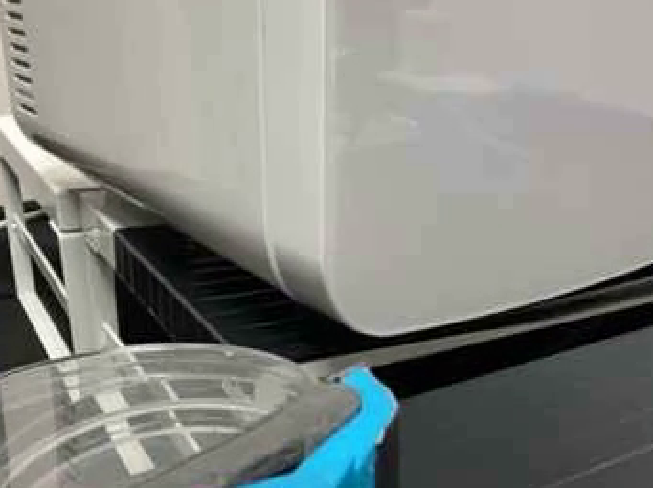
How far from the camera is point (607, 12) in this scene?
0.32 meters

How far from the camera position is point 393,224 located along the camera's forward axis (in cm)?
28.3

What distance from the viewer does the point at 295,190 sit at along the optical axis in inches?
10.87

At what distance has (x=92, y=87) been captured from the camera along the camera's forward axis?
1.327 ft

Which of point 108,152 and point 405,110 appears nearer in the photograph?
point 405,110

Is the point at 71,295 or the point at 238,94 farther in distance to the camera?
the point at 71,295

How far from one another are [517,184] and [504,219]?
1.3cm

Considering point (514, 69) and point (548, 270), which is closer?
point (514, 69)

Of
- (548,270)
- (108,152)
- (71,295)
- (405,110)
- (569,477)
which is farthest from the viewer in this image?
(71,295)

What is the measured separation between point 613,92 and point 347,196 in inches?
5.05

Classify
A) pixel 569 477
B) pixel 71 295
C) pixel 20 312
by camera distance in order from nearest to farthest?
pixel 569 477 < pixel 71 295 < pixel 20 312

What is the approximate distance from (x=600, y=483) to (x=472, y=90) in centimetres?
13.2

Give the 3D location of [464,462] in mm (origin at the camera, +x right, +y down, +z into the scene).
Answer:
(40, 63, 245)

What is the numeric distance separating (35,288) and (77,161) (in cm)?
35.9

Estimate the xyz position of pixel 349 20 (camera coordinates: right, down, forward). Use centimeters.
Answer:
(0.7, -6.4, 25.2)

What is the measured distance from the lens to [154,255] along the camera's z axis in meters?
0.42

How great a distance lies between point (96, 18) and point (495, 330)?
215 millimetres

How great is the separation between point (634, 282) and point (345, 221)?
0.602ft

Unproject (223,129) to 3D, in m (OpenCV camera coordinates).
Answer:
(-0.036, -0.040, 0.307)

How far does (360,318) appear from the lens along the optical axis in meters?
0.29

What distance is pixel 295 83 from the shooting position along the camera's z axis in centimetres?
26.5

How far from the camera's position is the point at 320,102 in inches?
10.15

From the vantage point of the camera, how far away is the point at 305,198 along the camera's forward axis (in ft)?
0.90
